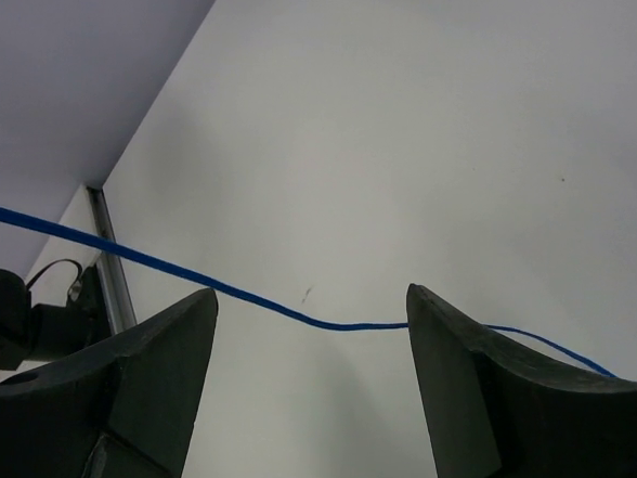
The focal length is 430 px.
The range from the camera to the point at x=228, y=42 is 498 mm.
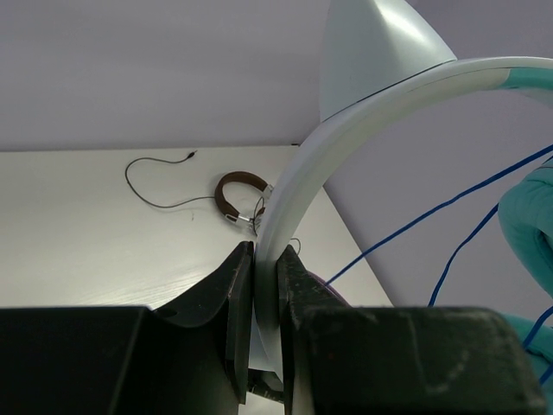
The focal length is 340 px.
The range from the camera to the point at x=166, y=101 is 670 mm.
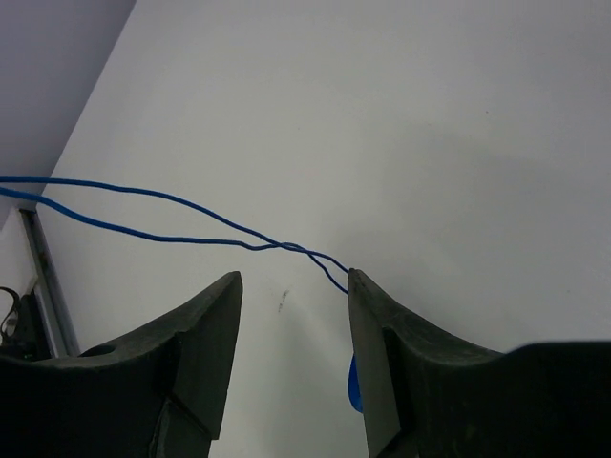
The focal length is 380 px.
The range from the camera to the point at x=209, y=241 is 262 mm.
